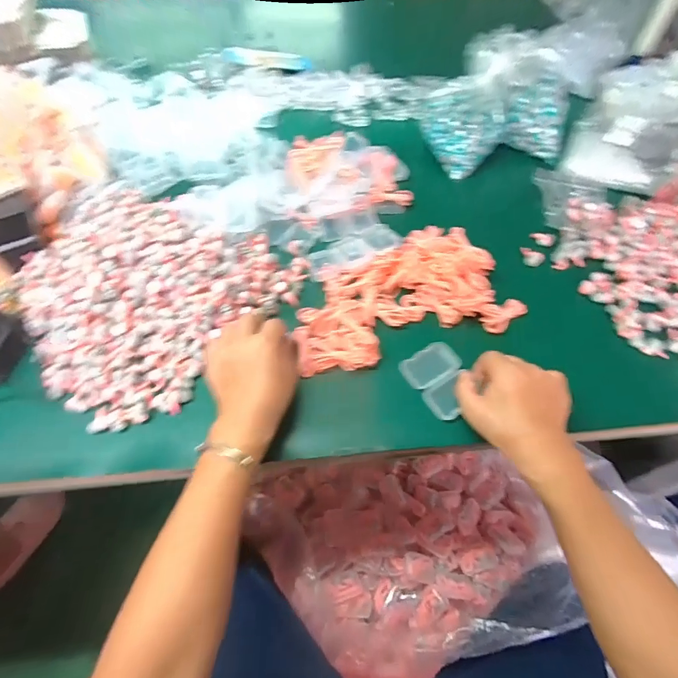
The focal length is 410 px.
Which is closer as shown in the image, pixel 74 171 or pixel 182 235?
pixel 182 235

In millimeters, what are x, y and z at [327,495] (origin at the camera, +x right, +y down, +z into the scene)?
(-20, 273, 709)

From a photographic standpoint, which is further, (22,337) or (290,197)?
(290,197)

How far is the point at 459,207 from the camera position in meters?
0.789

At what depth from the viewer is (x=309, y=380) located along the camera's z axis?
1.420 feet

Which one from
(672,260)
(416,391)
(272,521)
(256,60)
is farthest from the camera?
(256,60)

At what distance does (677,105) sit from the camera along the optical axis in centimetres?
64.0

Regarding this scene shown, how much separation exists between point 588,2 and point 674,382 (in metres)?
1.059

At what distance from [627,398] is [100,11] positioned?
1.474m

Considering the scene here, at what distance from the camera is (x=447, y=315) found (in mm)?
469

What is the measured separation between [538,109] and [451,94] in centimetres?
13.5

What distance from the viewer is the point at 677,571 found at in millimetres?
760

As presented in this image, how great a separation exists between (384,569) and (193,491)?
420 millimetres

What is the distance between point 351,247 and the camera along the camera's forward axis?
506mm

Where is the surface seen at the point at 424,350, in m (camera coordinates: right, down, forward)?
(0.093, 0.012, 0.444)

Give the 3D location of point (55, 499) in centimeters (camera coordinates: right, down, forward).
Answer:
(-70.7, 40.1, 101.1)

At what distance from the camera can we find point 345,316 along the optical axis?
0.451 meters

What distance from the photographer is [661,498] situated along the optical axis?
0.822 meters

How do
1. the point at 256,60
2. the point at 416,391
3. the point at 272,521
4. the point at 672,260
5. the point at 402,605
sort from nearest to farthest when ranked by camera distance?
the point at 416,391, the point at 672,260, the point at 402,605, the point at 272,521, the point at 256,60

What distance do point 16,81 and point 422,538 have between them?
944mm

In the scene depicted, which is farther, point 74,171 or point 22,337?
point 74,171

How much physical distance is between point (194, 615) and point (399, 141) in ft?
2.541

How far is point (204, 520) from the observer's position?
305mm
